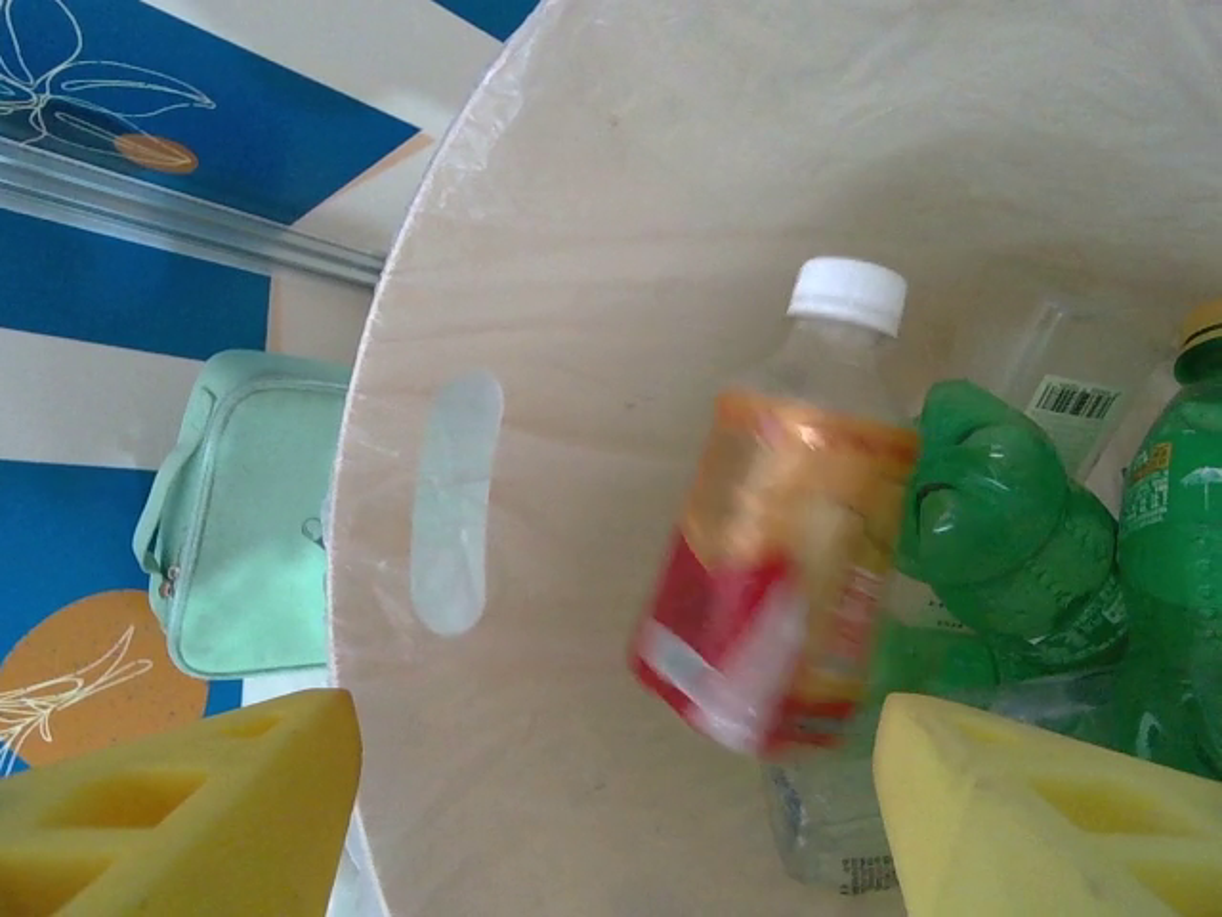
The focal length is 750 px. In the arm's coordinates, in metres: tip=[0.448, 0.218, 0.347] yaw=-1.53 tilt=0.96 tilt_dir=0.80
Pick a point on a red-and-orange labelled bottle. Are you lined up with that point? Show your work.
Red-and-orange labelled bottle: pixel (793, 554)
Spot straight below the gripper: (1078, 641)
Gap right in the image ≈ -0.030 m
Gap up in the image ≈ 0.025 m
Image right, in the arm's axes = (cos(yaw), sin(yaw)) = (cos(-1.53), sin(-1.53)) = (0.041, -0.999)
Image up, in the arm's axes = (-sin(yaw), cos(yaw)) = (0.999, 0.041)
Move = gap right * image right + gap up * image up = -0.030 * (0.041, -0.999) + 0.025 * (0.999, 0.041) = (0.024, 0.031) m
Target = tip + move = (0.448, 0.218) + (0.024, 0.031) = (0.472, 0.249) m
Length of the move = sqrt(0.024^2 + 0.031^2) = 0.039 m
Lined up (within 0.02 m)? 0.039 >= 0.02, so no
